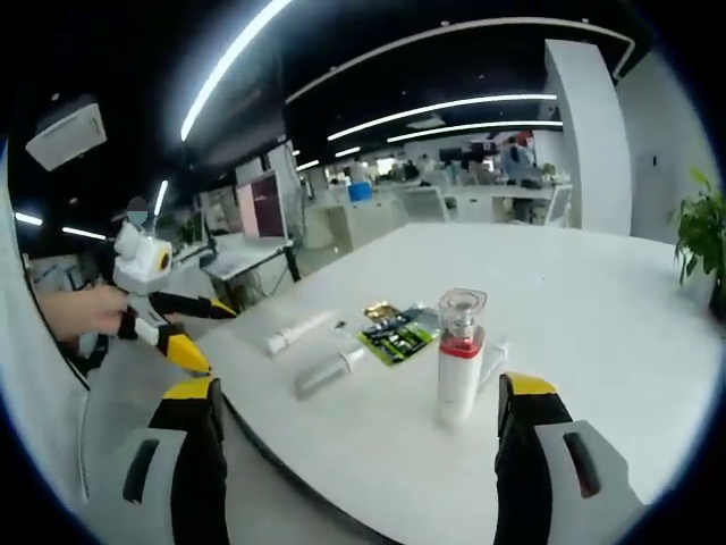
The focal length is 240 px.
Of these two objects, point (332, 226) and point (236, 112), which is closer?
point (236, 112)

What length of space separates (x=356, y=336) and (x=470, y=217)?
222.3 centimetres

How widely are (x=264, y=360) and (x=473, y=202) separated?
2354 mm

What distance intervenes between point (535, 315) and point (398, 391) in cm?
29.9

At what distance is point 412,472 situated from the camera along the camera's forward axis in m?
0.18

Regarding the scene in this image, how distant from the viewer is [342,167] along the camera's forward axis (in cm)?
516.4

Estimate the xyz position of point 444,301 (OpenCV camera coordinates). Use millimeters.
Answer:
(73, 23, 197)

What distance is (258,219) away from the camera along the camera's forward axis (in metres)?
0.82

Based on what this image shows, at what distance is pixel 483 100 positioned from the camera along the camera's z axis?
319.8 centimetres

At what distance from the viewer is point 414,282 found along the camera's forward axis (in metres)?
0.61

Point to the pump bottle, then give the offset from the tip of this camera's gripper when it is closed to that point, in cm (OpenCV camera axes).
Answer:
(459, 354), offset (7.6, 1.4, 6.0)

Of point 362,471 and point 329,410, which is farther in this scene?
point 329,410

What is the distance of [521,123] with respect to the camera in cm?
347.3

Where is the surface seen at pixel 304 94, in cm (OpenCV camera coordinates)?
(-90.1, -297.6, 310.4)

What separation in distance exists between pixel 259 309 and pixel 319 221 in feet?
11.01

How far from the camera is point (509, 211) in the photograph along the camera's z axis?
2973 millimetres

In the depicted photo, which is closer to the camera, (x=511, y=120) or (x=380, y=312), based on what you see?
(x=380, y=312)

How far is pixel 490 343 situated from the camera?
0.34m
